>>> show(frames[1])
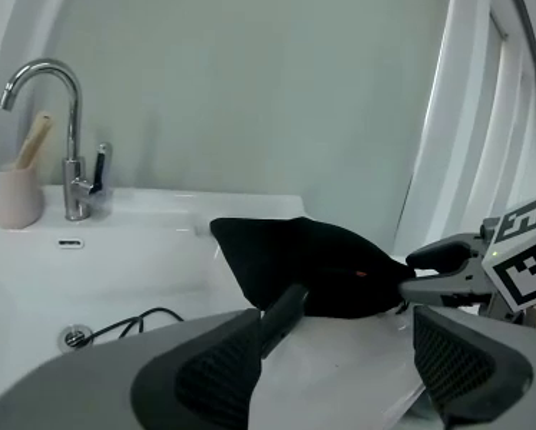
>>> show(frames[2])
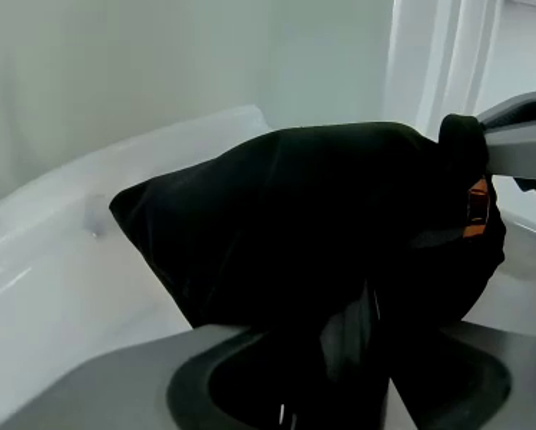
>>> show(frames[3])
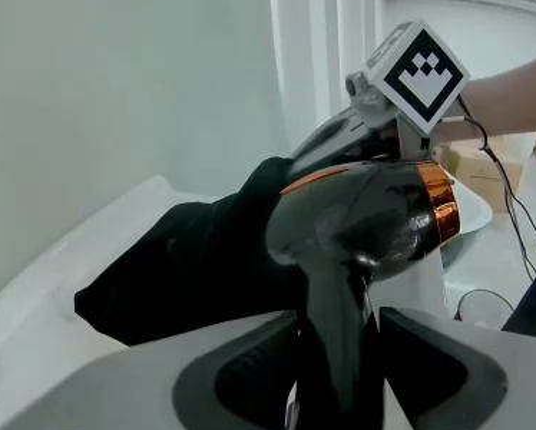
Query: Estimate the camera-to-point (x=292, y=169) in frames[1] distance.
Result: 73.1 cm
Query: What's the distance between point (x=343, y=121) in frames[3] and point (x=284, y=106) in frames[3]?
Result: 99.3 cm
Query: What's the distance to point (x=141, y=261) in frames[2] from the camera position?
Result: 23.7 cm
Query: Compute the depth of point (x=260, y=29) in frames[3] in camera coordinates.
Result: 79.4 cm
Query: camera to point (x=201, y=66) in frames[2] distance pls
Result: 40.5 cm
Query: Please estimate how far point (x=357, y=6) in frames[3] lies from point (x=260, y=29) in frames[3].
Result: 134.0 cm
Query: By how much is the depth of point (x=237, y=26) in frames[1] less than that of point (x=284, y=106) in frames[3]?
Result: 55.6 cm
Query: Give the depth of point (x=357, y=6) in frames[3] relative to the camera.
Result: 129.5 cm
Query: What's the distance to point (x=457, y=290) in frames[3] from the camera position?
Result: 82.0 cm
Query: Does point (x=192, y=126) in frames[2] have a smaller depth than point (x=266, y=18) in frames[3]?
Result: yes
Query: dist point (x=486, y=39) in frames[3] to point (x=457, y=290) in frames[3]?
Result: 379.4 cm
